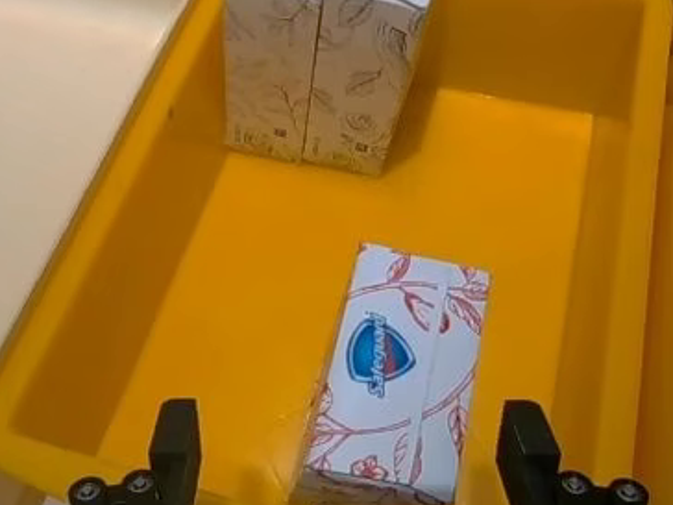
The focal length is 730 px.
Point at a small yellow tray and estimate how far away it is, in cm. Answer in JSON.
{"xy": [195, 282], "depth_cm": 30.2}
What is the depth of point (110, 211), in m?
0.240
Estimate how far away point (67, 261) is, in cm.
22.9
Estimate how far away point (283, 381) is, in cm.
28.1
